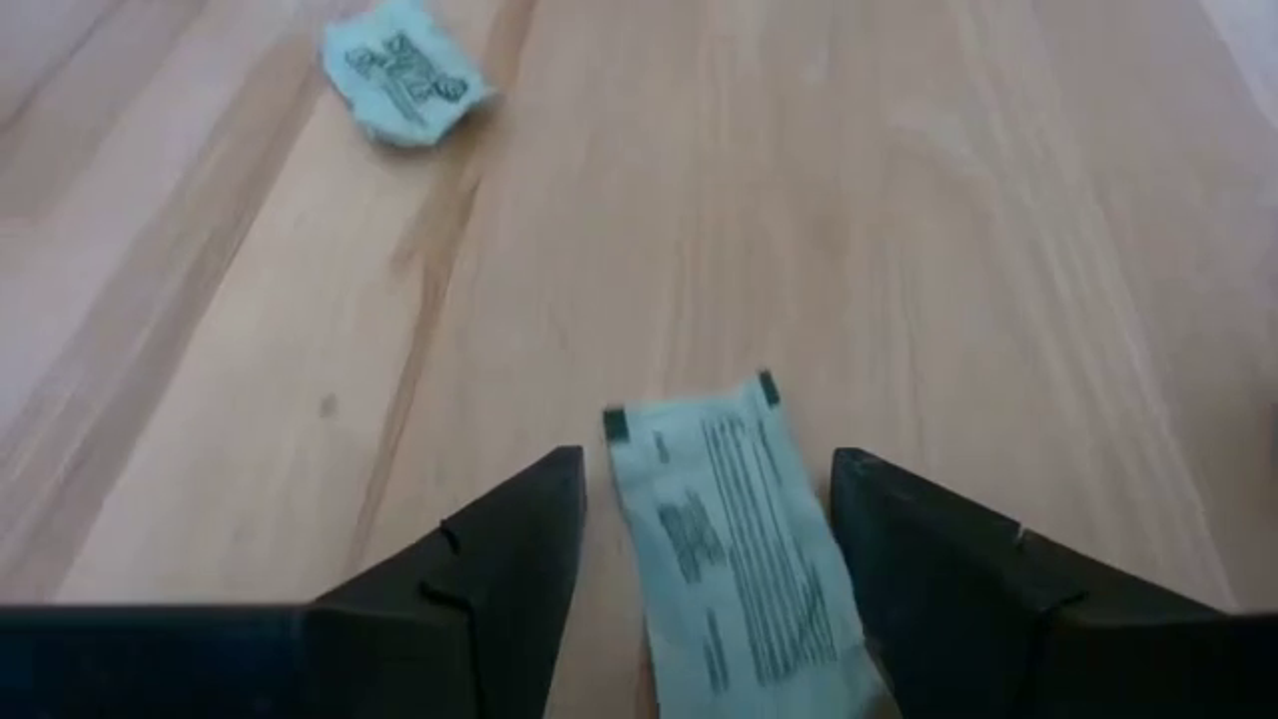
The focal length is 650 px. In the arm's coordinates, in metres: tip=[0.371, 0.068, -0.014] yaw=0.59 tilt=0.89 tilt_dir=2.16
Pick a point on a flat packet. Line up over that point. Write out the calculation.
Flat packet: at (737, 540)
Spot straight below the gripper: (704, 473)
Gap right in the picture ≈ 0.006 m
Gap up in the picture ≈ -0.011 m
Picture right, in the arm's axes = (cos(yaw), sin(yaw)) = (cos(0.59), sin(0.59)) = (0.831, 0.556)
Picture up, in the arm's axes = (-sin(yaw), cos(yaw)) = (-0.556, 0.831)
Move = gap right * picture right + gap up * picture up = 0.006 * (0.831, 0.556) + (-0.011) * (-0.556, 0.831) = (0.011, -0.006) m
New position = tip + move = (0.371, 0.068) + (0.011, -0.006) = (0.382, 0.062) m
Distance to move = sqrt(0.011^2 + (-0.006)^2) = 0.013 m
Lined up before moving (within 0.02 m)? 0.013 < 0.02, so yes
